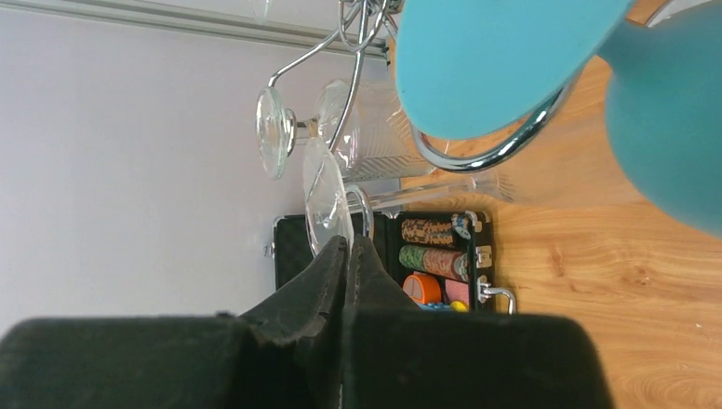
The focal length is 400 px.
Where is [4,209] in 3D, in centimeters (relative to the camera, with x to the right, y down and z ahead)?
(-50.8, 0.7, 56.4)

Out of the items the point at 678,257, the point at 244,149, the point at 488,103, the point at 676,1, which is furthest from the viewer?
the point at 244,149

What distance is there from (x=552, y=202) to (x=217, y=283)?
53.2cm

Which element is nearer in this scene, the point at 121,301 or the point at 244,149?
the point at 121,301

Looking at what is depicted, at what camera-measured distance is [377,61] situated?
0.836 m

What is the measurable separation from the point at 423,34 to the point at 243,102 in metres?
0.666

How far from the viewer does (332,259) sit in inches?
4.54

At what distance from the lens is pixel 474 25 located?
0.090 meters

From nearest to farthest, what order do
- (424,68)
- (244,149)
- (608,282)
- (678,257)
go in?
(424,68), (678,257), (608,282), (244,149)

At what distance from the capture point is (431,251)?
2.007ft

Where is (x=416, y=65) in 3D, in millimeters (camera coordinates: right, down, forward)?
(15, -37, 106)

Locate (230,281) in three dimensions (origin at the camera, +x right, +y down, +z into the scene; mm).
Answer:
(-224, 132, 687)

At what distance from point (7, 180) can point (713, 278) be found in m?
0.838

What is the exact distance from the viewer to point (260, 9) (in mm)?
671

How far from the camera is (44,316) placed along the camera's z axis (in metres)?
0.576

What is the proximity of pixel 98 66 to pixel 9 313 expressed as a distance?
0.384 metres

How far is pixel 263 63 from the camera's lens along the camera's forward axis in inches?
29.00

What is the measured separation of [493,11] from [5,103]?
2.416ft

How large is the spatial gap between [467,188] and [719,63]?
49.0cm

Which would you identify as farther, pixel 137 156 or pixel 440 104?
pixel 137 156

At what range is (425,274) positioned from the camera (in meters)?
0.639

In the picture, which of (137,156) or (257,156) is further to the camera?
(257,156)

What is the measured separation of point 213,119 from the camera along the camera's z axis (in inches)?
27.26
